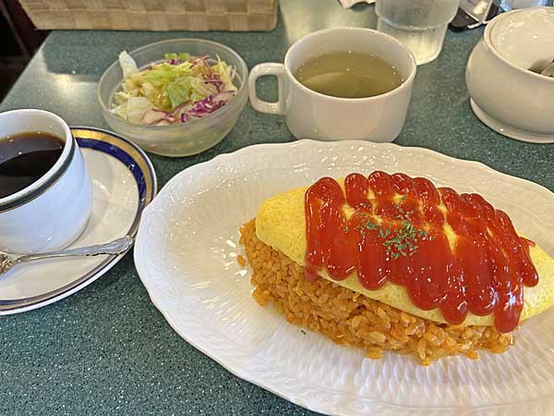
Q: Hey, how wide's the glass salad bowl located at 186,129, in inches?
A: The width of the glass salad bowl located at 186,129 is 4.6 inches.
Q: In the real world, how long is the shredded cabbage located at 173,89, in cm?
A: At full length, the shredded cabbage located at 173,89 measures close to 10.1 centimeters.
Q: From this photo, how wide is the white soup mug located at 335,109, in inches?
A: Width-wise, the white soup mug located at 335,109 comes in at 3.3 inches.
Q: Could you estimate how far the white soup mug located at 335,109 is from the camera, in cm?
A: The range from the camera to the white soup mug located at 335,109 is 50.1 centimeters.
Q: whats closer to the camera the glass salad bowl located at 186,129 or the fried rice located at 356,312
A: Looking at the glass salad bowl located at 186,129 and the fried rice located at 356,312, the camera sits closer to the fried rice.
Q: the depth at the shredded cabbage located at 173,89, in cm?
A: The estimated depth of the shredded cabbage located at 173,89 from the camera is 55.9 centimeters.
